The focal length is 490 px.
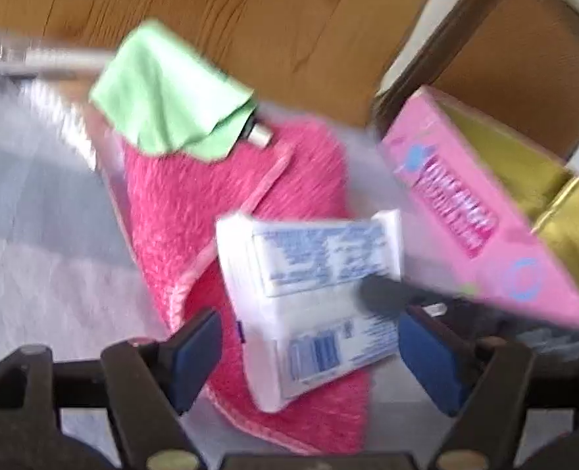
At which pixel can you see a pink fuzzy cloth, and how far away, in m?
[199,206], 0.198 m

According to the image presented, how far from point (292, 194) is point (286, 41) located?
0.935 ft

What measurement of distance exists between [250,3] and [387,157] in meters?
0.199

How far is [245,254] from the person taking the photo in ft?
0.605

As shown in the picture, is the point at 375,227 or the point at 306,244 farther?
the point at 375,227

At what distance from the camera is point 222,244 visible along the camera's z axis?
18.9cm

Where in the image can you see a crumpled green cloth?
(166, 96)

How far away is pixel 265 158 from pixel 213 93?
0.041 metres

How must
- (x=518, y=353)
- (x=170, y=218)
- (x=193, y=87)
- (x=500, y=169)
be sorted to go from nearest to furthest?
(x=518, y=353) < (x=170, y=218) < (x=193, y=87) < (x=500, y=169)

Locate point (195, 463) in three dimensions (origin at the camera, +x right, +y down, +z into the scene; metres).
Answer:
(-0.014, 0.033, 0.064)

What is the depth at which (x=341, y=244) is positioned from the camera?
21.9 centimetres

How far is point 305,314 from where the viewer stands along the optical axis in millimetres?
192

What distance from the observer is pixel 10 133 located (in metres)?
0.230

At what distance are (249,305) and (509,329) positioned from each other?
0.323 feet

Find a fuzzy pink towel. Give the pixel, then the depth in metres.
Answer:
(239, 199), 0.214 metres

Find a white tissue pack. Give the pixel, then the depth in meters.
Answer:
(312, 311), 0.195 meters

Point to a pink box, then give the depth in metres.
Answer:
(476, 225), 0.335 metres

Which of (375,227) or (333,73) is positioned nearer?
(375,227)

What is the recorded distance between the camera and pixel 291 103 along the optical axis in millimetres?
499

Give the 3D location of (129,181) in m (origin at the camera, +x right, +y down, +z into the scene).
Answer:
(-0.066, -0.021, 0.194)

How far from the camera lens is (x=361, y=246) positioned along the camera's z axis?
230 millimetres

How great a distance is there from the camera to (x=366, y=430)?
202 mm
